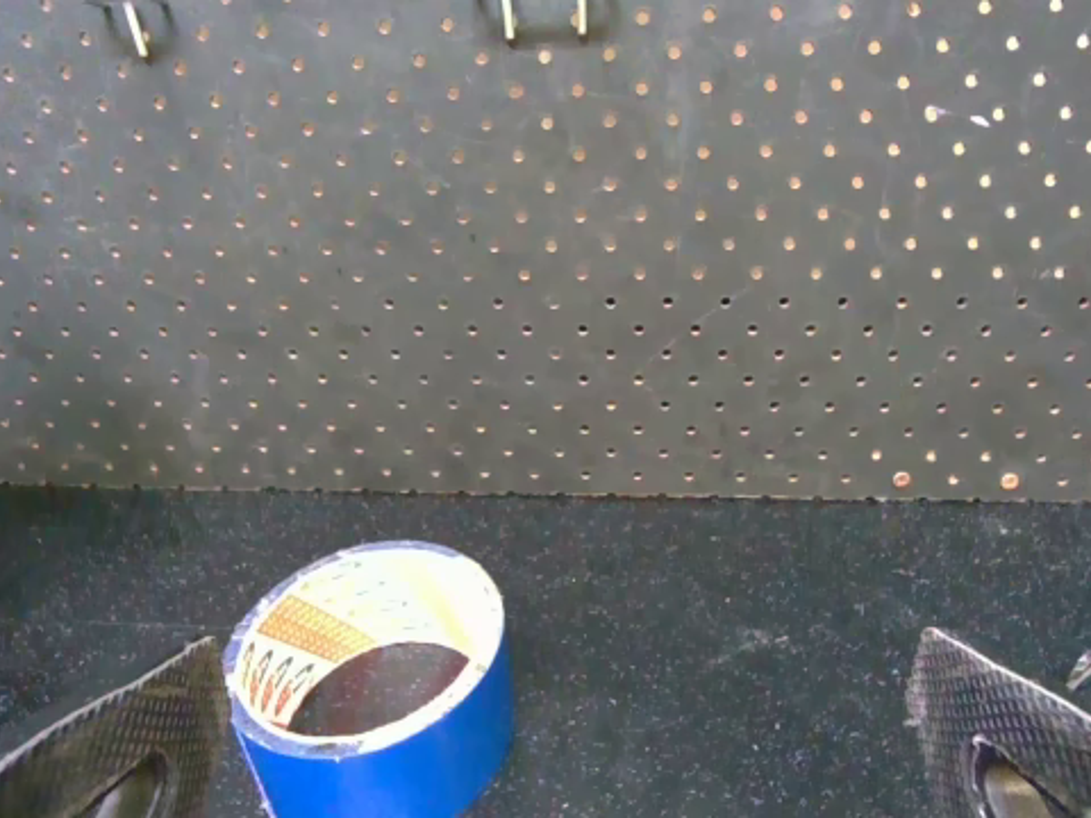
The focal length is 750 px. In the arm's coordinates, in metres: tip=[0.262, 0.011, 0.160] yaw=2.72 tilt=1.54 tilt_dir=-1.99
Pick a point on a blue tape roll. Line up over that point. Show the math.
Blue tape roll: at (373, 669)
Spot straight below the gripper: below the image
Gap right in the image ~ -0.085 m
Gap up in the image ~ 0.132 m
Image right, in the arm's axes = (cos(yaw), sin(yaw)) = (cos(2.72), sin(2.72)) = (-0.912, 0.409)
Image up, in the arm's axes = (-sin(yaw), cos(yaw)) = (-0.409, -0.912)
Move = gap right * image right + gap up * image up = -0.085 * (-0.912, 0.409) + 0.132 * (-0.409, -0.912) = (0.024, -0.155) m
Goal = tip + move = (0.262, 0.011) + (0.024, -0.155) = (0.286, -0.144) m
Distance to move = sqrt(0.024**2 + (-0.155)**2) = 0.157 m
Lined up before the move (within 0.02 m)? 0.157 >= 0.02, so no
